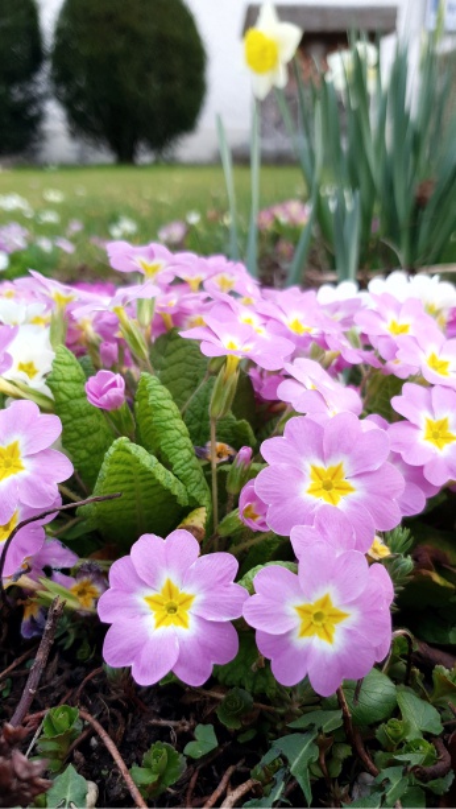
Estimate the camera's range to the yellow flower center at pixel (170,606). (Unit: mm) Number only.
253
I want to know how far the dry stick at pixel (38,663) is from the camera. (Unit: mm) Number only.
247
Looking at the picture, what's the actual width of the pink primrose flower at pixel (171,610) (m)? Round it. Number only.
0.03
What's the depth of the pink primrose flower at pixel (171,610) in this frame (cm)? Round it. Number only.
25
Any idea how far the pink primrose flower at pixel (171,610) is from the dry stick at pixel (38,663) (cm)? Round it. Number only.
3
